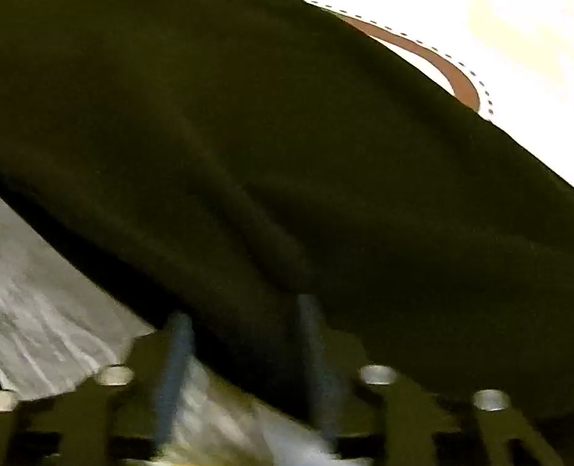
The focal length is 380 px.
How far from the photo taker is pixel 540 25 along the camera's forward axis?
34.7 cm

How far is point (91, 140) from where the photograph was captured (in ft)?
0.503

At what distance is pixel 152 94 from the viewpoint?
0.167m

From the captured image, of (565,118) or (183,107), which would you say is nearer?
(183,107)

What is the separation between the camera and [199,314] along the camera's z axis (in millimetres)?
117

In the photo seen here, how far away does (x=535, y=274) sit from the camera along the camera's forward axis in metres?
0.139

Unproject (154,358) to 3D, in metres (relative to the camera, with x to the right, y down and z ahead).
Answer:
(-0.030, 0.030, 0.082)

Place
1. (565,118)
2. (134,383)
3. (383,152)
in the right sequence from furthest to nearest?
1. (565,118)
2. (383,152)
3. (134,383)

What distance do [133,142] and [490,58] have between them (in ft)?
0.955

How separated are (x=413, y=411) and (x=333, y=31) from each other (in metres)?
0.216

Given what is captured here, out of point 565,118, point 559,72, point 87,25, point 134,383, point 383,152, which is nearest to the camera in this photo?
point 134,383

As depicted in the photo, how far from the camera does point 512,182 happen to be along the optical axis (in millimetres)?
165

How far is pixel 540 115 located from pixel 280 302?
25.0 cm

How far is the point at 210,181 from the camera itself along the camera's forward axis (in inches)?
5.61

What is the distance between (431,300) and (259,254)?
0.212ft

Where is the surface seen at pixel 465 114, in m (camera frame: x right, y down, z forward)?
(0.096, -0.061, 0.181)

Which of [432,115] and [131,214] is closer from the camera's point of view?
[131,214]

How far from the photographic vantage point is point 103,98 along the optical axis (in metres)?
0.167

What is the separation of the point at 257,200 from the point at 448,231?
7.7 centimetres

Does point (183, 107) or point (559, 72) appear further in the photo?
point (559, 72)

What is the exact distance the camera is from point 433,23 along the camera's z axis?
0.291 m

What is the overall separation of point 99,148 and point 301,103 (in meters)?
0.097

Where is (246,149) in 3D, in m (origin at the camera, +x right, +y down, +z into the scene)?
(-0.017, -0.035, 0.157)
